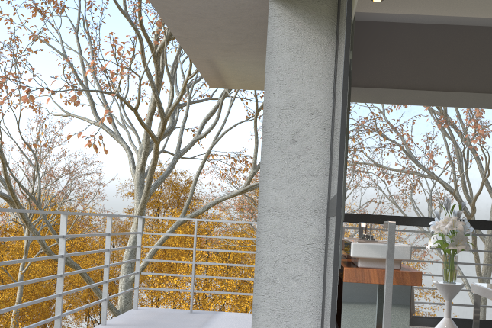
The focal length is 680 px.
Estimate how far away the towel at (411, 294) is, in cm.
488.1
